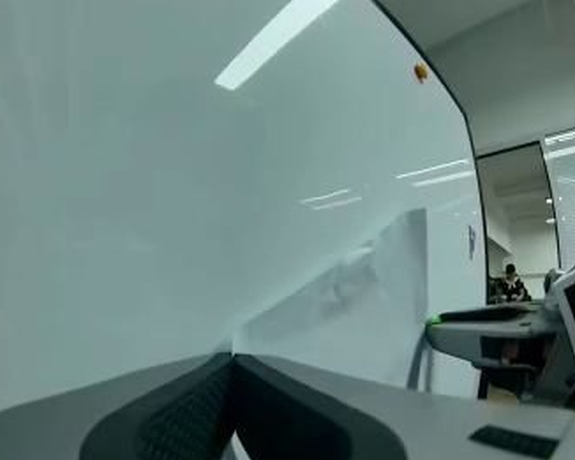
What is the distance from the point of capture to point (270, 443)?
7.9 centimetres

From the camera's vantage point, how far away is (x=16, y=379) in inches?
2.11

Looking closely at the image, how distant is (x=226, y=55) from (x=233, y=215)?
9.1 centimetres

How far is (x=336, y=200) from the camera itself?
0.574 feet

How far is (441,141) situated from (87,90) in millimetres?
448

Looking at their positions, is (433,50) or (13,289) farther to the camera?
(433,50)

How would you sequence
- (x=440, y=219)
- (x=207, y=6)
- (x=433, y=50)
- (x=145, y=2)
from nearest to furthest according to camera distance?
(x=145, y=2)
(x=207, y=6)
(x=440, y=219)
(x=433, y=50)

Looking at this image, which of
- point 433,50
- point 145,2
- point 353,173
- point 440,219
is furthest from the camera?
point 433,50

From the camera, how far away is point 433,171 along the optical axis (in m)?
0.327

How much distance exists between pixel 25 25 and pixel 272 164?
0.136m

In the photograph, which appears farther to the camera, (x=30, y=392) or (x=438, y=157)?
(x=438, y=157)

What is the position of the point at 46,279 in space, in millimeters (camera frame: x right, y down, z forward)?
(-80, 17, 66)

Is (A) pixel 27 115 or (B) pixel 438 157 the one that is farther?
(B) pixel 438 157

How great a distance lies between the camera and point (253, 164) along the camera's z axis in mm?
132

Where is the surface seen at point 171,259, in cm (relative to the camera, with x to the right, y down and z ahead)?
(-4.6, 1.2, 9.8)

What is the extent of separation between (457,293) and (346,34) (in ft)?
1.164

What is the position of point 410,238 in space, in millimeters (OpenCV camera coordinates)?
(116, 8, 249)

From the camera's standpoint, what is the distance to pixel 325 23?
0.678 feet

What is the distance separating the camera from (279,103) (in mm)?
151

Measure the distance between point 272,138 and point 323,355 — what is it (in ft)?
0.424

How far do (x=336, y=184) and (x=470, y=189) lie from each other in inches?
17.68

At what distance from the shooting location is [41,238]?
0.066 meters

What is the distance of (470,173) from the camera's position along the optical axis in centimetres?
50.7
